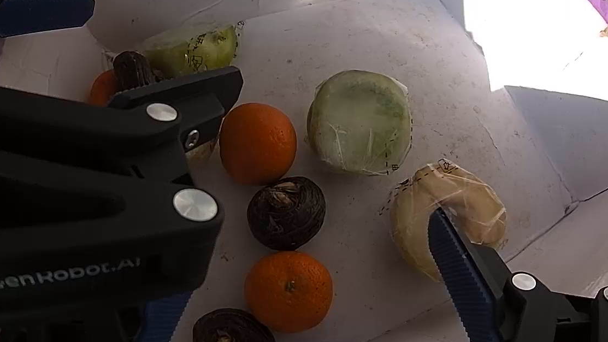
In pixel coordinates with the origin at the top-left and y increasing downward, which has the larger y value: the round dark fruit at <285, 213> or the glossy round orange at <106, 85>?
The round dark fruit.
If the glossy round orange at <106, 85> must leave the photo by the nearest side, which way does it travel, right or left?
Left.
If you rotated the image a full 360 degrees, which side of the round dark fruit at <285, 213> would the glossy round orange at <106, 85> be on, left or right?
Left.
